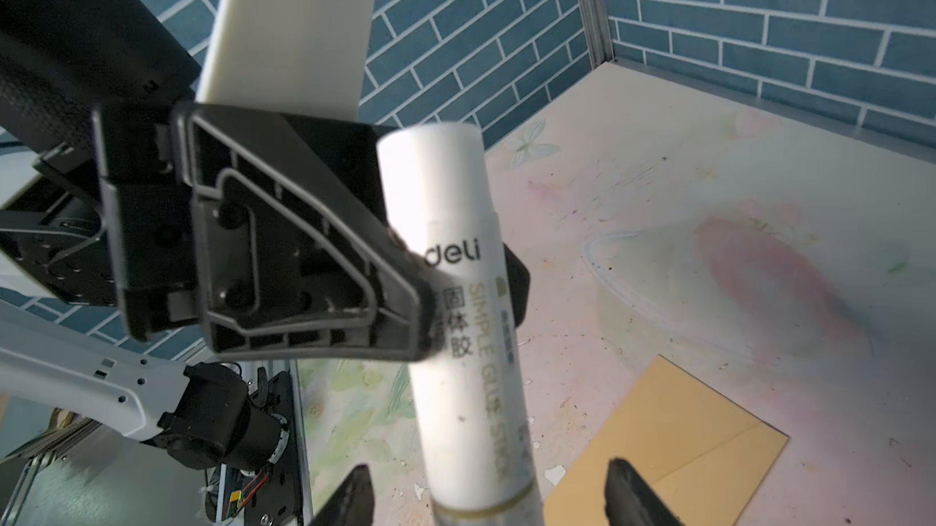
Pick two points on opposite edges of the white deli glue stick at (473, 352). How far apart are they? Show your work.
True size ≈ 2.1 cm
Edge pixels: (422, 360), (517, 346)
Size in the image = √((517 − 422)² + (360 − 346)²) = 96 px
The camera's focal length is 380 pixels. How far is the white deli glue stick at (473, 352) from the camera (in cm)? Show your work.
Distance from the camera = focal length × true size / size in the image = 380 × 2.1 / 96 = 8.3 cm
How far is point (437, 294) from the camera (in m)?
0.08
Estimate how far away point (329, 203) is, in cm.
8.4
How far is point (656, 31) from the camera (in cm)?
63.2
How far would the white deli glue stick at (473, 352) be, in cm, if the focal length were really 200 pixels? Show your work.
Distance from the camera = focal length × true size / size in the image = 200 × 2.1 / 96 = 4.4 cm
